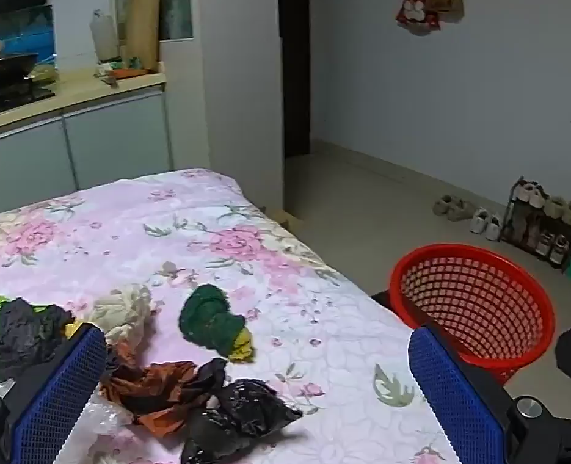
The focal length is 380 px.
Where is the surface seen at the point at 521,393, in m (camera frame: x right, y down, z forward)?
(0.765, 0.513, 0.950)

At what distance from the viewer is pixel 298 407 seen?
252 mm

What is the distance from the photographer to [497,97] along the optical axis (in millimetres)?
1651

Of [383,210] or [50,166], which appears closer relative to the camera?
[50,166]

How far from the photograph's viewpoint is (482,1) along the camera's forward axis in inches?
57.71

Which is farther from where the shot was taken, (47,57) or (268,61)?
(47,57)

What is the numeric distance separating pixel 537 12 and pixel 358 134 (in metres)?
1.440

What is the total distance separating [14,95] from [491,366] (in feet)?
5.110

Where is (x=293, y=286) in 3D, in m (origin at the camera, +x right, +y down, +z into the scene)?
(0.008, 0.053, 0.371)

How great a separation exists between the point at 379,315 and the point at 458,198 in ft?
6.453

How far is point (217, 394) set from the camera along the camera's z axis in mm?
219

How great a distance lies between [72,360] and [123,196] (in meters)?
0.507

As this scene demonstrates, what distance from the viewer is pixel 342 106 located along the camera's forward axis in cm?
244.6

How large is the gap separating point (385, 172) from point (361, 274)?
3.583 feet

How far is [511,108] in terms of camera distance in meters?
1.619

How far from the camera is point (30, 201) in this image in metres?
1.048

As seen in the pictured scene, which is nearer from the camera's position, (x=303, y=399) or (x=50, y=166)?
(x=303, y=399)

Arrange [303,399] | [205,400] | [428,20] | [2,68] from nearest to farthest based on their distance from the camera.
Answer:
[205,400], [303,399], [2,68], [428,20]

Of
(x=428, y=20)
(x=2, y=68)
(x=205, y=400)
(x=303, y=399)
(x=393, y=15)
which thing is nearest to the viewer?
(x=205, y=400)

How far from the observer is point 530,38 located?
137.8cm

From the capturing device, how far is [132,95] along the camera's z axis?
116.8 centimetres

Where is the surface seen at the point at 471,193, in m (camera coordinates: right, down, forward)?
(1.078, -0.217, 1.986)

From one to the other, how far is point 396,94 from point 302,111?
0.719 meters
